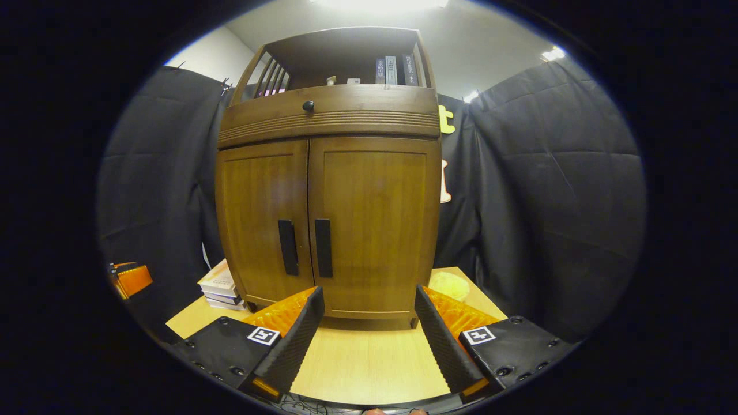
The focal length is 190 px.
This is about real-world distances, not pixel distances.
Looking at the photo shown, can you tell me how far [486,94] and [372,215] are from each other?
4.264 feet

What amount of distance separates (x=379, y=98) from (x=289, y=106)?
0.201m

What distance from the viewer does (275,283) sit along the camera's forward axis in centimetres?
41.2

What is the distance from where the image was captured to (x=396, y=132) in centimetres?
33.5

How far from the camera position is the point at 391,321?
510 mm

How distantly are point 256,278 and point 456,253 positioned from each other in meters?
1.158

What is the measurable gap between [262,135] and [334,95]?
18.9 cm

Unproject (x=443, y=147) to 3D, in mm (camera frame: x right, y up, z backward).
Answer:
(489, 489, -1103)

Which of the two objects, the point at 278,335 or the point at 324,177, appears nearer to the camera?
the point at 278,335

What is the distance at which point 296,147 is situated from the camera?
34.5cm

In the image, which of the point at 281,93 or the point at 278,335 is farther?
the point at 281,93

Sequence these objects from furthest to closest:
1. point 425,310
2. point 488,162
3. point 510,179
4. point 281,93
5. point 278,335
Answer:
1. point 488,162
2. point 510,179
3. point 281,93
4. point 425,310
5. point 278,335

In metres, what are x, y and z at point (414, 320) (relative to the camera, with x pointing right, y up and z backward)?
(0.136, -0.379, -0.468)

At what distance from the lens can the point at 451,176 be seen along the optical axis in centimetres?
111.1

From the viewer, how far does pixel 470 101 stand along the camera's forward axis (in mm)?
1030

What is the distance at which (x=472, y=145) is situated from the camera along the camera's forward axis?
108.8cm

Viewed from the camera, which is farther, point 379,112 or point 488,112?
point 488,112

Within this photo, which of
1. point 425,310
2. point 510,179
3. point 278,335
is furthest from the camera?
point 510,179

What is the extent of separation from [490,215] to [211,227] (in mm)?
1686

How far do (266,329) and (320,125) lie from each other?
380mm

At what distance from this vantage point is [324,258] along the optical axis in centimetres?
37.3

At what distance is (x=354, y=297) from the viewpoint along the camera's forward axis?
0.420 meters

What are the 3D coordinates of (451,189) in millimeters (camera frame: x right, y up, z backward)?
(522, 168, -1112)
